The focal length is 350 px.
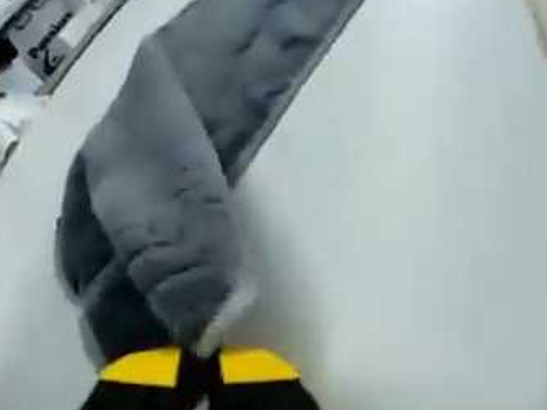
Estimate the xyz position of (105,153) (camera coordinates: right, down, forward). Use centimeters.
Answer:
(-12.3, -3.8, 22.9)

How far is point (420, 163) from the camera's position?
0.15 metres

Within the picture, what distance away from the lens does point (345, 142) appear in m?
0.18

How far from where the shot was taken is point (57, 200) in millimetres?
370

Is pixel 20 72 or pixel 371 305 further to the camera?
pixel 20 72

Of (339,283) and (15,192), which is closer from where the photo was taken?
(339,283)

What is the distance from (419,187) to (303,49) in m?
0.14

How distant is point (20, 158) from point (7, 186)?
0.319ft

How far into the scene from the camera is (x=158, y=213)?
0.17 meters

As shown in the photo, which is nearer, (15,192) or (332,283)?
(332,283)

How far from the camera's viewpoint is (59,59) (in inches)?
84.21

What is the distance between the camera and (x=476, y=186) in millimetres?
126

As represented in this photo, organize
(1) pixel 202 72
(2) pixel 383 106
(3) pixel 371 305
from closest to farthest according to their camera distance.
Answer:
(3) pixel 371 305
(2) pixel 383 106
(1) pixel 202 72

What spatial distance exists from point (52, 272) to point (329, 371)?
0.29 metres

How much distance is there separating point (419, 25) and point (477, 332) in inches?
7.16

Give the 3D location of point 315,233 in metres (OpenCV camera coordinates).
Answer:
(0.020, 0.013, 0.160)

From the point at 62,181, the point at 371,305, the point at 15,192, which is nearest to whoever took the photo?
the point at 371,305

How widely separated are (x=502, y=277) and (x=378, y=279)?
2.02 inches

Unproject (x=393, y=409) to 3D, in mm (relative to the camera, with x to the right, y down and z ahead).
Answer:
(46, 72, 102)

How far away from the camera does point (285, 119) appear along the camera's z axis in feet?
0.69

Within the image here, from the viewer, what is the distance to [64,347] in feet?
0.71

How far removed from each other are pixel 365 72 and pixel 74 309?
276 mm

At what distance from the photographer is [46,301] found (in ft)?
0.88
